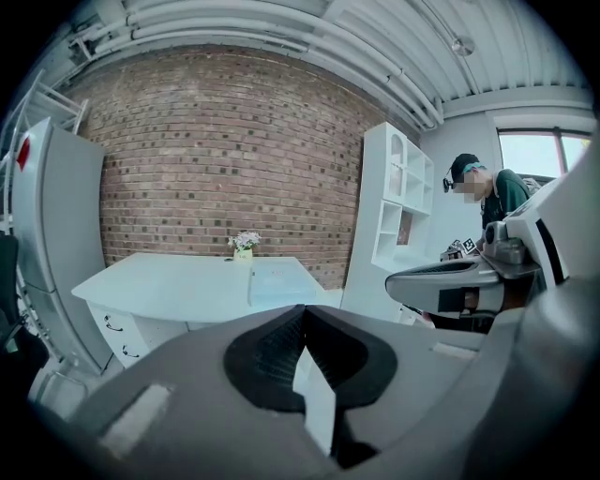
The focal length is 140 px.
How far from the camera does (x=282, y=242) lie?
1.052 metres

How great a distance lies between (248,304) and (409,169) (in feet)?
5.268

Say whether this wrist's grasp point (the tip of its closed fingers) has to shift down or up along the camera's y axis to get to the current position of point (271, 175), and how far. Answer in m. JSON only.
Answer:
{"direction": "up", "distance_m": 0.481}

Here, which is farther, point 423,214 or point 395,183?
point 423,214

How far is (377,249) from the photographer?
1.192m

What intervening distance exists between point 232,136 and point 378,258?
144.8cm

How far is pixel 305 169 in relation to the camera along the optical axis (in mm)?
999

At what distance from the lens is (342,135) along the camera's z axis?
3.449 ft

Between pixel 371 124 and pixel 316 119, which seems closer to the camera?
pixel 316 119

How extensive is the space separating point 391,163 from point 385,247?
2.340ft

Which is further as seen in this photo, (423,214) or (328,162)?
(423,214)

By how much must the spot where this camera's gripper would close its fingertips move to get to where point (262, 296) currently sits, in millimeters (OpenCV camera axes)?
(-147, 154, 353)

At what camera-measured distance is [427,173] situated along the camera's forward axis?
119.6 centimetres

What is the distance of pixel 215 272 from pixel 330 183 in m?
1.028

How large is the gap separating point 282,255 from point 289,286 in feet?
1.807

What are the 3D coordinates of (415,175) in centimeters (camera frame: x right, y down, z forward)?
(108.8, -59.0, 107.3)

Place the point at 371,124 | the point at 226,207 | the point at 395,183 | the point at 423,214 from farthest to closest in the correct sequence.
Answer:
the point at 423,214 → the point at 371,124 → the point at 395,183 → the point at 226,207

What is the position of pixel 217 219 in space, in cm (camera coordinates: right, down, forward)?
(-55.4, -11.7, 85.2)

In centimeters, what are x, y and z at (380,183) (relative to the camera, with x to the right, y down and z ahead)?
(59.8, -41.4, 96.2)

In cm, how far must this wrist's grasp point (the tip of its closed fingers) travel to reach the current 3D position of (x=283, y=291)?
41.9

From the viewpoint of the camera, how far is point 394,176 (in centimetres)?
97.4

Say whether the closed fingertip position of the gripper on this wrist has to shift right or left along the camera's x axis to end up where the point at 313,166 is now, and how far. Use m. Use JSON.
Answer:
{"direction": "right", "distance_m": 0.083}

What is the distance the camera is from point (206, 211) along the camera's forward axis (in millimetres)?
814

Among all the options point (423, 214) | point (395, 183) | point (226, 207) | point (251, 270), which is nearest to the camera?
point (251, 270)

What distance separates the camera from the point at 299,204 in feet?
3.419

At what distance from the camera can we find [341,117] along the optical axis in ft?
3.316

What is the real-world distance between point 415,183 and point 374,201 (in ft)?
2.183
